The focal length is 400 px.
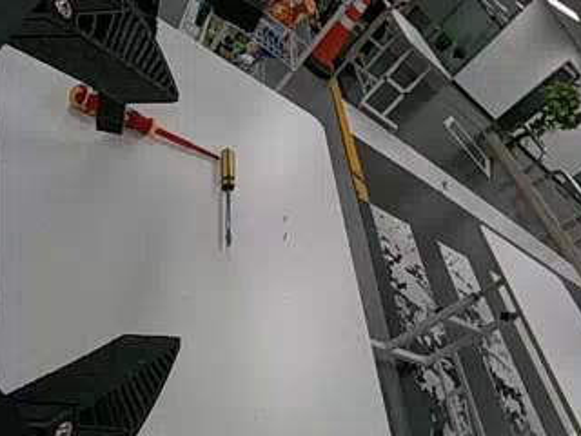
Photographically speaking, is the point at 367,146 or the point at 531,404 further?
the point at 367,146

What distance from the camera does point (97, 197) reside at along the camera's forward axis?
1.444ft

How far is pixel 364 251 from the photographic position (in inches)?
84.90

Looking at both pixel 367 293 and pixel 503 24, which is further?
pixel 503 24

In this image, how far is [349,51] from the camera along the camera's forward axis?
368.1 cm

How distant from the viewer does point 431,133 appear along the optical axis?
484.9cm

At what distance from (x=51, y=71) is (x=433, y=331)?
2.08m

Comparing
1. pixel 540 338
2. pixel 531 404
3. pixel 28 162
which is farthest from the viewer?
pixel 531 404

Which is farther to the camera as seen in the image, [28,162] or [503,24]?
[503,24]

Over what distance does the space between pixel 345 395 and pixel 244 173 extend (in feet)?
1.15

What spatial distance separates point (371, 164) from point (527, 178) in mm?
4906

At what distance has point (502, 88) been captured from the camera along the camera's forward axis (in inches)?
305.41

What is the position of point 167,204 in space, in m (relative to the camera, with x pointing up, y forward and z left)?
(0.017, 0.494, 0.148)

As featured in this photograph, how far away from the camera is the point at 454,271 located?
274.2 centimetres

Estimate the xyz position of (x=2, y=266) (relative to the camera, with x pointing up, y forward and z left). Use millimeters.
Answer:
(-40, 345, 236)

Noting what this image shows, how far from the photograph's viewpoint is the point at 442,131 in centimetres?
532.4

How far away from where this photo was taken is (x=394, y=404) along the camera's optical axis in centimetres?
159.2

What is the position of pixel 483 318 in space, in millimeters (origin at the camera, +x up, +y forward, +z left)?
(-691, 2586, -1323)

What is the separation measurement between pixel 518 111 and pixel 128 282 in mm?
9163

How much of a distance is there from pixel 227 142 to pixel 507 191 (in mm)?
6004

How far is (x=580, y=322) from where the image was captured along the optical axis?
1.29m

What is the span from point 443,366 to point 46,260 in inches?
78.92

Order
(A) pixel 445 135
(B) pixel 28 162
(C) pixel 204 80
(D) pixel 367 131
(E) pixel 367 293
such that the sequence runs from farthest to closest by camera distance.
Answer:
(A) pixel 445 135, (D) pixel 367 131, (E) pixel 367 293, (C) pixel 204 80, (B) pixel 28 162
